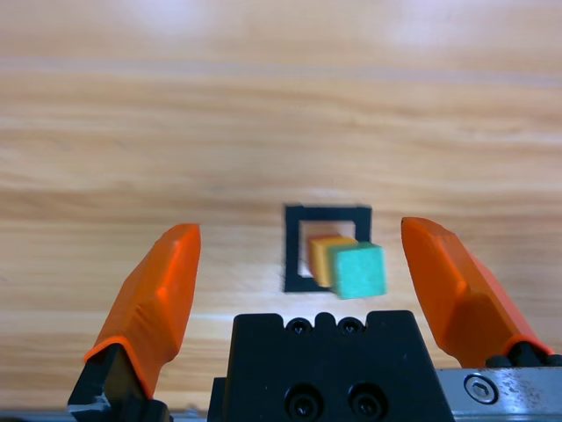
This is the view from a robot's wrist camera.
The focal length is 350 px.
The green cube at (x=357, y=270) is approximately 4.7cm in width.
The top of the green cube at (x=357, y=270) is 8.1cm above the table.
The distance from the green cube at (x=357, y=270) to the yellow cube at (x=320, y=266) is 4.0cm.
